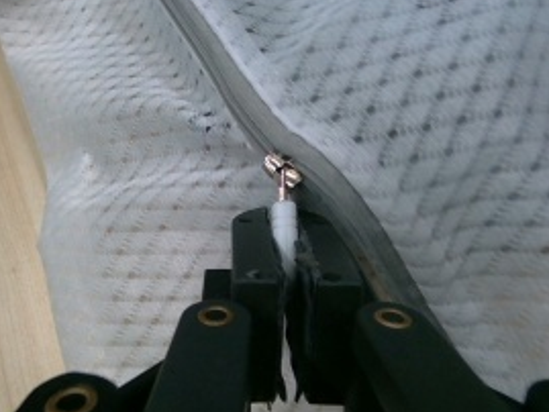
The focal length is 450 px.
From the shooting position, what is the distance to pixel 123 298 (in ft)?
0.368

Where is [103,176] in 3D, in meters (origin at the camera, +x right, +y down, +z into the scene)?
(-0.051, -0.009, 0.127)

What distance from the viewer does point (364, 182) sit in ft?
0.315

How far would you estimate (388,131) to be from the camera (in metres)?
0.098

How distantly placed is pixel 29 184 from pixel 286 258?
128 millimetres

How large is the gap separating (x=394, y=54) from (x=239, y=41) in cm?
3.6

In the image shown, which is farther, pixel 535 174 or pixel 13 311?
pixel 13 311

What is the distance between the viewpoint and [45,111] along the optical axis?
0.155 meters

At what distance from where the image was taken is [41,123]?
0.510 feet

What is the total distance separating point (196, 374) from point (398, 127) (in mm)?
68

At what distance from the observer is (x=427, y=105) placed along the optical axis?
9.9 cm

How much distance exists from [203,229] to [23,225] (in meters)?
0.088

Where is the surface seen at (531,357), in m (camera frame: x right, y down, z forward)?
(0.054, 0.032, 0.098)

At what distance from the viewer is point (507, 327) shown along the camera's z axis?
0.323ft

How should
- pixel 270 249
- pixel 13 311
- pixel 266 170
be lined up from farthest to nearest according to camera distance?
pixel 13 311 > pixel 266 170 > pixel 270 249

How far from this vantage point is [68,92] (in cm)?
15.3

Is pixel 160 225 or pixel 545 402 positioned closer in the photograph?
pixel 545 402

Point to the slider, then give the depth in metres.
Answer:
[282, 172], 0.100 metres
